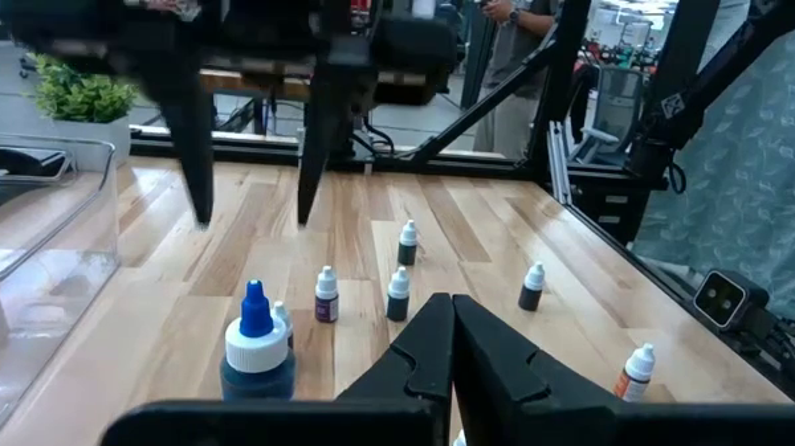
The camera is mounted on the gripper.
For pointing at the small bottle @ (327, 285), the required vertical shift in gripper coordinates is down.
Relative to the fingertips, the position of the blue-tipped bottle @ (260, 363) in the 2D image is lower.
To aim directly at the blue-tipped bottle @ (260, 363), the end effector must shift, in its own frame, down.
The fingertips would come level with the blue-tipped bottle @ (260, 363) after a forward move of 7 cm.
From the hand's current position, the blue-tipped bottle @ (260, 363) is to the left.
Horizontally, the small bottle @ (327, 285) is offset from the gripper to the left.
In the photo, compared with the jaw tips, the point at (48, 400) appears lower.
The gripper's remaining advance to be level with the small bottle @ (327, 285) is 22 cm.
